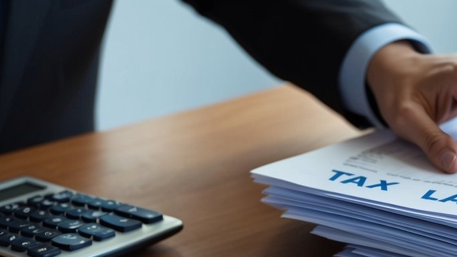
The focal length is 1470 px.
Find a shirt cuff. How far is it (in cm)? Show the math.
Location: (361, 66)
Edge pixels: (345, 107), (397, 23)
Span in pixels = sqrt((397 - 345)^2 + (107 - 23)^2) = 99 px
Real span ≈ 7.7 cm
Distance from the camera = focal length * real span / span in pixels = 1470 * 7.7 / 99 = 114.3 cm
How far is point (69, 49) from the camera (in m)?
1.315
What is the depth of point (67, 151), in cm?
118.1
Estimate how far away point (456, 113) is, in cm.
109.3
